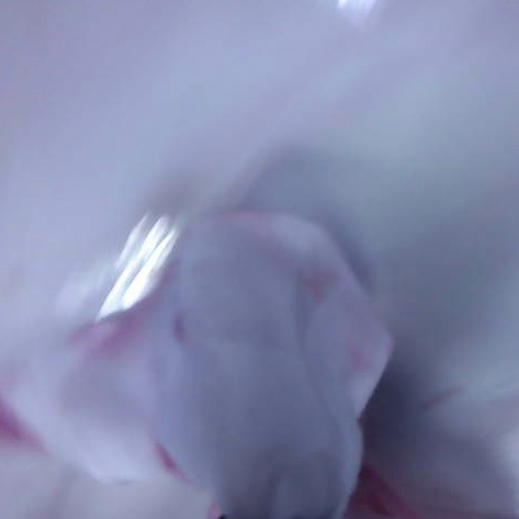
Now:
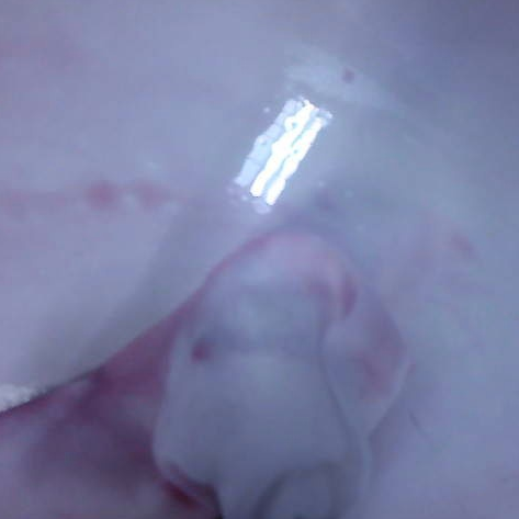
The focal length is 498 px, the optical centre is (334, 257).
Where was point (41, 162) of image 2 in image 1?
out of view
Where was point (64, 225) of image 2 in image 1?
out of view
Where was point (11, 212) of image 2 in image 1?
out of view
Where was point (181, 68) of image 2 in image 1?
out of view
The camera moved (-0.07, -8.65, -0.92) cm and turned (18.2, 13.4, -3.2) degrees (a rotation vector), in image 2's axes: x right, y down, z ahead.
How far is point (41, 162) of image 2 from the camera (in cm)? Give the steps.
In image 1: out of view, so can't triangulate
Estimated depth ≈ 9.8 cm
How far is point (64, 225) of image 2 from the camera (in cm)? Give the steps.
In image 1: out of view, so can't triangulate
Estimated depth ≈ 10.1 cm
